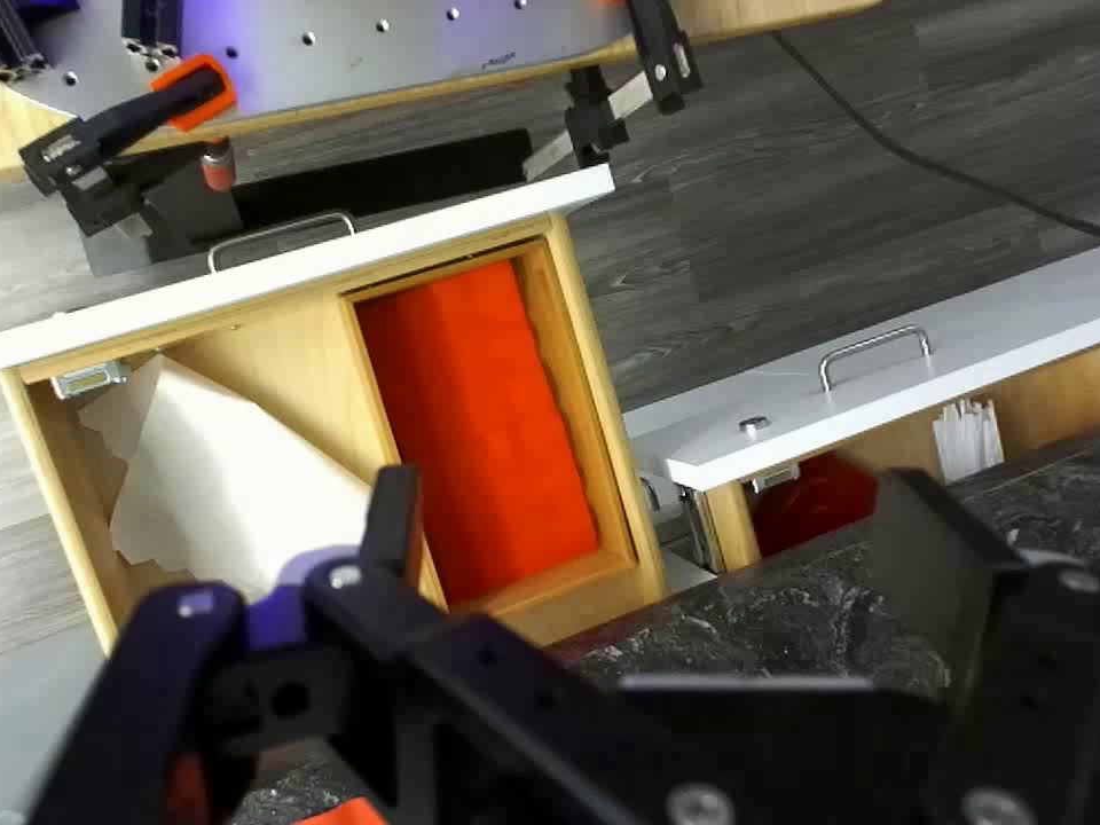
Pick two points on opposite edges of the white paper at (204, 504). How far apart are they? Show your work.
True size ≈ 13.5 cm
Edges: (169, 568), (258, 407)
Apparent size = sqrt((258 - 169)^2 + (568 - 407)^2) = 184 px
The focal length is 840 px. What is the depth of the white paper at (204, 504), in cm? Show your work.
Distance from the camera = focal length * true size / apparent size = 840 * 13.5 / 184 = 61.6 cm
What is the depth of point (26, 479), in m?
1.264
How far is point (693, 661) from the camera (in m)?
0.555
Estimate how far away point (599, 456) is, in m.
0.642
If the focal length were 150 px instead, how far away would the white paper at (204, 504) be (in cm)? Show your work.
Distance from the camera = focal length * true size / apparent size = 150 * 13.5 / 184 = 11.0 cm
